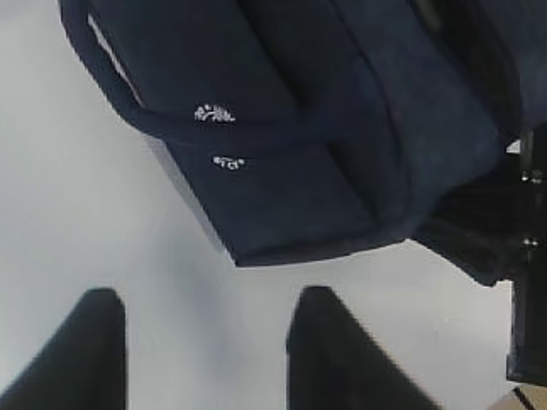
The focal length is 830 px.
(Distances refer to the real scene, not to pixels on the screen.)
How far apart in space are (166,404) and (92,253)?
0.088 m

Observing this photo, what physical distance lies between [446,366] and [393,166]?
24.5 centimetres

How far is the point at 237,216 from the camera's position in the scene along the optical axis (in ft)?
1.299

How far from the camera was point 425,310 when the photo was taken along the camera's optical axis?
0.506 m

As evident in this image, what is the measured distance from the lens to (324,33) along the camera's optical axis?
0.949 ft

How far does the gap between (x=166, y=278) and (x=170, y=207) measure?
0.124 ft

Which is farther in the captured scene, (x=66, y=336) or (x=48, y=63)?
(x=48, y=63)

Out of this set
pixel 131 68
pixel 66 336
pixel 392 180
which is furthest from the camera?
pixel 131 68

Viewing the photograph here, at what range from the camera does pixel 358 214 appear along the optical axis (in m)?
0.332

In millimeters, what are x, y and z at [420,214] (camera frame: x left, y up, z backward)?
(-53, -3, -309)

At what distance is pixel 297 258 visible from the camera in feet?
1.270

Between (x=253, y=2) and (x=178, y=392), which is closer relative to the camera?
(x=253, y=2)

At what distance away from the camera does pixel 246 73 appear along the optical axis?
1.102 ft

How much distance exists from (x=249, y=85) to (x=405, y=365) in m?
0.229

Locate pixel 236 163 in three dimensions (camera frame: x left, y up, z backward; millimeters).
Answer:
(16, 18, -360)

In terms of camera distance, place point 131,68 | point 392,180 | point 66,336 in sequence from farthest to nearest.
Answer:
point 131,68
point 392,180
point 66,336

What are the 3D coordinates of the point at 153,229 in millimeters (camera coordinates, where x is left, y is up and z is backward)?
(64, -13, -446)

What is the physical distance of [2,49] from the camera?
0.418 meters

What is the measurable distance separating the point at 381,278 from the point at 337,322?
393 mm

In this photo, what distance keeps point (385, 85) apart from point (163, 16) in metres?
0.113

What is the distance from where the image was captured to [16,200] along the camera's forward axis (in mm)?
419

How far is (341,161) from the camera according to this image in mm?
309

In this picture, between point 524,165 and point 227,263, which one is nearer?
point 524,165
